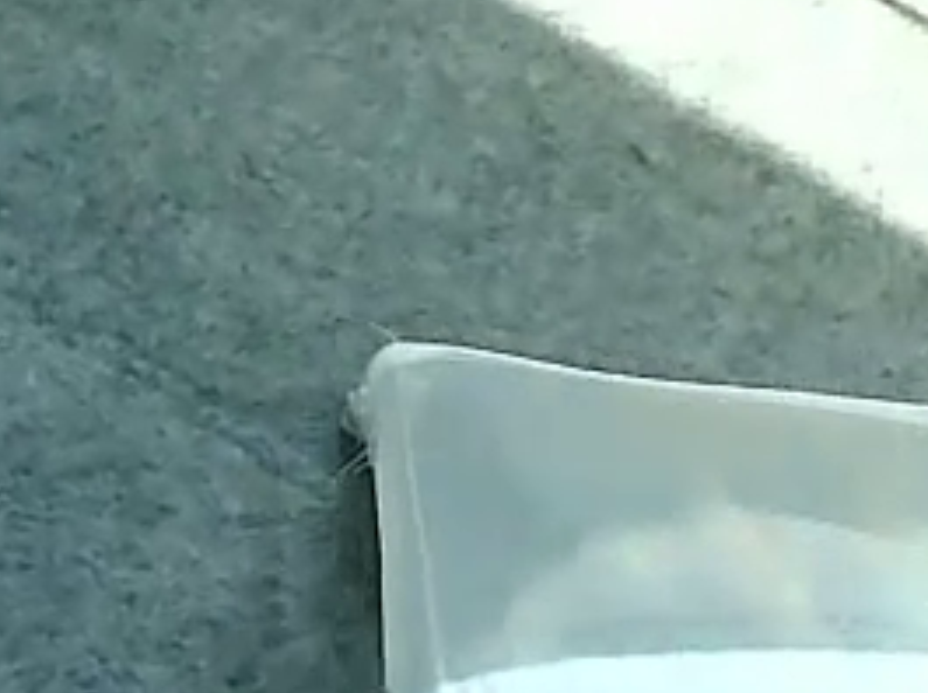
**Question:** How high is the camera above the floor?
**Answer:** about 11.5 inches

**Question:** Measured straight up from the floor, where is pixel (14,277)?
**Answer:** about 0.0 inches

